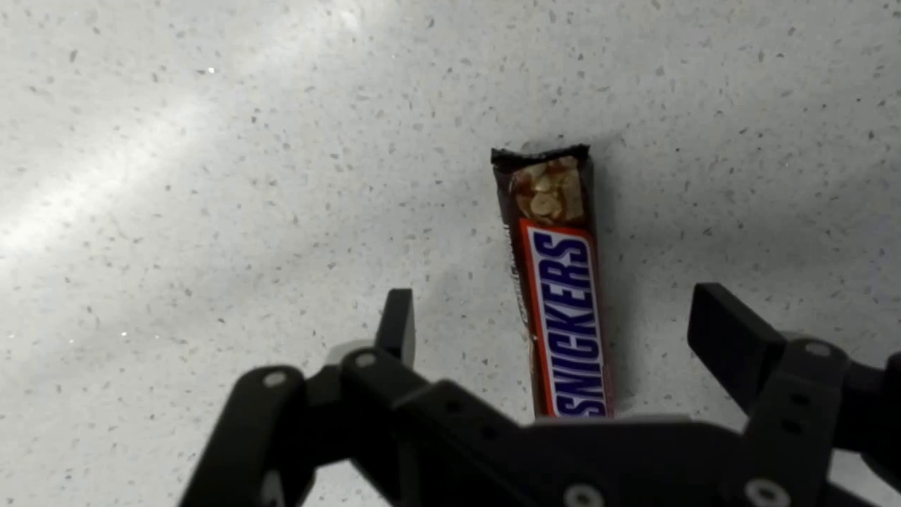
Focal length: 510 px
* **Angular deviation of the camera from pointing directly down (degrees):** 15 deg
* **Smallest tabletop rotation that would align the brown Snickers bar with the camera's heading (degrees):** 12 deg
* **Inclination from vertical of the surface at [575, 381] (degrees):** 89 deg
